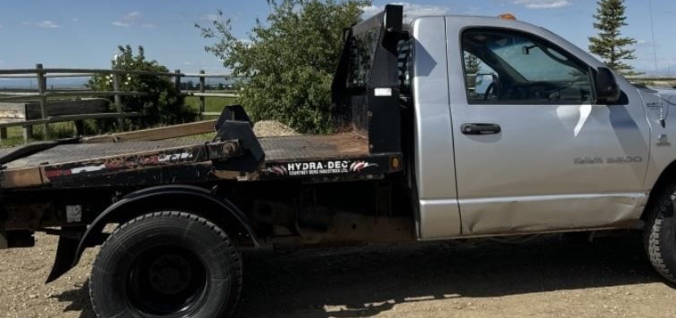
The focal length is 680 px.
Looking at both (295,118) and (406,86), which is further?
(295,118)

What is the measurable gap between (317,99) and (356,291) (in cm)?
707

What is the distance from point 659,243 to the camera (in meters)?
4.84

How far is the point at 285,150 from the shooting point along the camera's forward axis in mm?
4873

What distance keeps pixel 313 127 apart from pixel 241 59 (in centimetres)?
249

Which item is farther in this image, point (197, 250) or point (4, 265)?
point (4, 265)

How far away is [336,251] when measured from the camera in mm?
6226

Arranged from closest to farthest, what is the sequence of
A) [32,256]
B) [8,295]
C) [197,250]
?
[197,250] → [8,295] → [32,256]

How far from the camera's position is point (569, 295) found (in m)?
4.93

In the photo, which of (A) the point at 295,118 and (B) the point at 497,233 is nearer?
(B) the point at 497,233

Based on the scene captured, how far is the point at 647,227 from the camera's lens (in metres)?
4.95

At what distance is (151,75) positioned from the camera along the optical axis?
15.7m

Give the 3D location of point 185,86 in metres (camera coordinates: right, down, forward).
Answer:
(-4.28, -2.02, 19.15)

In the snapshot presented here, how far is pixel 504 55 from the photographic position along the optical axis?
4.80 meters

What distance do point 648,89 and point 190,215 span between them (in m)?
3.44

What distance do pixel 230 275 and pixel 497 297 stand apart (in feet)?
6.56

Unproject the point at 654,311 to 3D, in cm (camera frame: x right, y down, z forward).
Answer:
(216, 104, 457)

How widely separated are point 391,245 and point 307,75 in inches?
239

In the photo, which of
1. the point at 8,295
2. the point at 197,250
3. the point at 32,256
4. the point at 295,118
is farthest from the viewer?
the point at 295,118

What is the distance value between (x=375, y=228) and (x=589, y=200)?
1.52 metres

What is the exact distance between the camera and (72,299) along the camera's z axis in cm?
508

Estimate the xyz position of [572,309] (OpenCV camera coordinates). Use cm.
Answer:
(162, 104, 464)

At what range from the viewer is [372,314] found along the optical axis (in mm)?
4631
